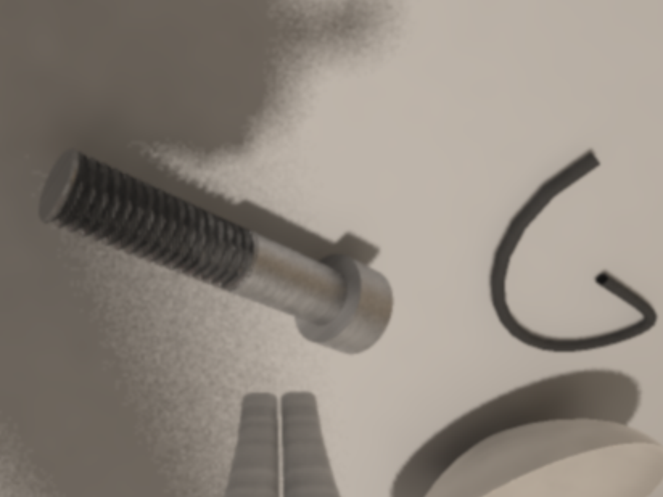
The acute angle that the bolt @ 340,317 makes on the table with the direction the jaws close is 40°.
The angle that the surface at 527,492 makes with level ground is 31°.
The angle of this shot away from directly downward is 46°.
